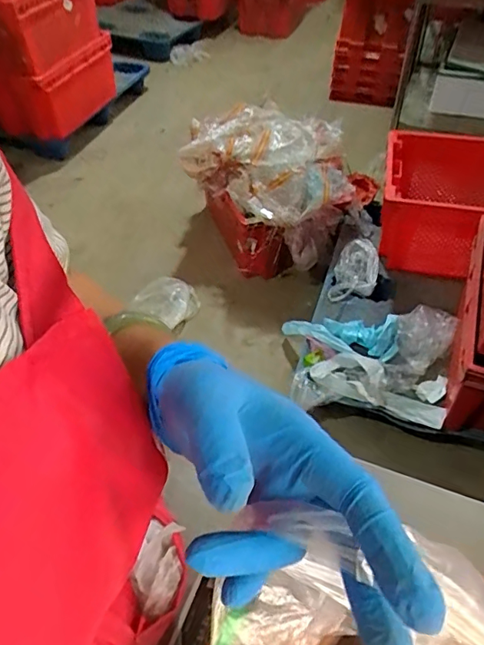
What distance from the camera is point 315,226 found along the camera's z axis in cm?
177.9

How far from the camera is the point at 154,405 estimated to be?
0.873ft

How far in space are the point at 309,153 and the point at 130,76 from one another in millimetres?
1393

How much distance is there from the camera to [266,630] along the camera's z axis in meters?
0.231

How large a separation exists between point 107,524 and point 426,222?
5.044 feet

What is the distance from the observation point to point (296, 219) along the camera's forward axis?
1.546 metres

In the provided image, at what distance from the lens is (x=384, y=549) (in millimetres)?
178

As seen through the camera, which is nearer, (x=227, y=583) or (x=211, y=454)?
(x=211, y=454)

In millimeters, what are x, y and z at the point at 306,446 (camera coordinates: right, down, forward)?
(28, 53, 208)

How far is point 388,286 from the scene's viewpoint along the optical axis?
5.723ft

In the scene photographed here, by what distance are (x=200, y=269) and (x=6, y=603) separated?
186.9 centimetres

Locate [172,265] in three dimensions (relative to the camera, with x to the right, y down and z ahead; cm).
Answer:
(-30.0, -24.7, 210.4)

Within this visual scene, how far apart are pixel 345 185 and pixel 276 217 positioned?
10.76 inches

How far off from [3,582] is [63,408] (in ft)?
0.238

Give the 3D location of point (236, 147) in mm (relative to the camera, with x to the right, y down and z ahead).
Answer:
(-19, -572, 1590)

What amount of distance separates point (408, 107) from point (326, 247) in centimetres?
109.7

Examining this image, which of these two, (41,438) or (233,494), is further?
(41,438)

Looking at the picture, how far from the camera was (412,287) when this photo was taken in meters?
1.695

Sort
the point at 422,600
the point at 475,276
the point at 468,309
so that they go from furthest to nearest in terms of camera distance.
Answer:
the point at 475,276, the point at 468,309, the point at 422,600

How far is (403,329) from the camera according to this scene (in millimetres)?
1426

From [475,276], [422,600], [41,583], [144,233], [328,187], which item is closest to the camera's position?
[422,600]

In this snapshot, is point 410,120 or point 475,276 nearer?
point 475,276

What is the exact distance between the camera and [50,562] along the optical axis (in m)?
0.206
